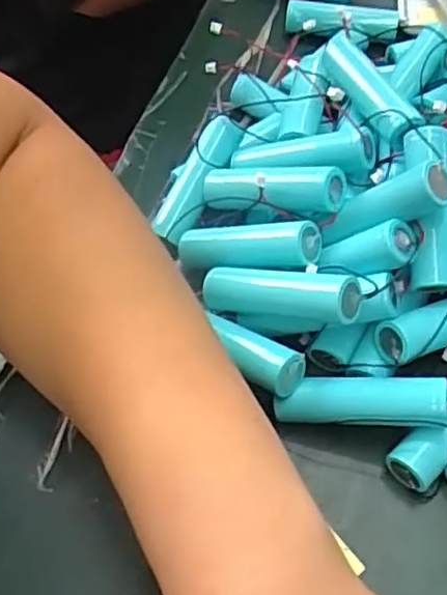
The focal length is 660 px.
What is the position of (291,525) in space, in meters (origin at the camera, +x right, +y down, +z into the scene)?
(0.018, 0.060, 0.173)

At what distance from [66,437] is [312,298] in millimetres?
115

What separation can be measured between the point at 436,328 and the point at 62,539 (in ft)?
0.542

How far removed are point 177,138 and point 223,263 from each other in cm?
10.5

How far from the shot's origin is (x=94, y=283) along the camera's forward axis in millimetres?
225

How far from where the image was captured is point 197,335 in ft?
0.718

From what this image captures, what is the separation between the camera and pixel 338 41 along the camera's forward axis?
0.328 metres

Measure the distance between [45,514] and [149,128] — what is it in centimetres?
20.9

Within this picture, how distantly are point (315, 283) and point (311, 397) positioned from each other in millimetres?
44

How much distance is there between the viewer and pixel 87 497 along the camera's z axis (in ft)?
0.842

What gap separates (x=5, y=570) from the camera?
245mm

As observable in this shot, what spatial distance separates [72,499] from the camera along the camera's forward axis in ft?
0.844

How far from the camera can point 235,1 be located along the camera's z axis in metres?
0.435

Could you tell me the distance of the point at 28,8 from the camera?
0.567 metres

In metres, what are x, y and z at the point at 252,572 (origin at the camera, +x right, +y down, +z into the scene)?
(0.007, 0.068, 0.162)

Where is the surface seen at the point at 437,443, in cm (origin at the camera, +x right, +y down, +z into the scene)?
(8.0, 5.4, 24.4)

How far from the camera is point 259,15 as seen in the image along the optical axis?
42.5 cm
